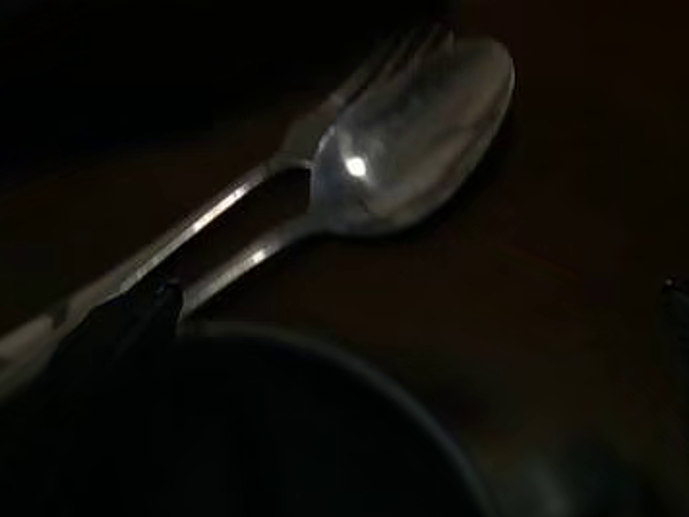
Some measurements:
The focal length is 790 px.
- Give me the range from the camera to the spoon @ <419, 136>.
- The camera is 21.9 centimeters from the spoon @ <419, 136>.
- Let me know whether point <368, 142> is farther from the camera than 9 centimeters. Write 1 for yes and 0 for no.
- 1
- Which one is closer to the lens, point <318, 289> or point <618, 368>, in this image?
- Point <618, 368> is nearer.
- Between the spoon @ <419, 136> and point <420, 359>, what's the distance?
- Somewhere around 6.3 centimeters.
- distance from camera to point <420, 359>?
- Depth: 19.4 centimeters.
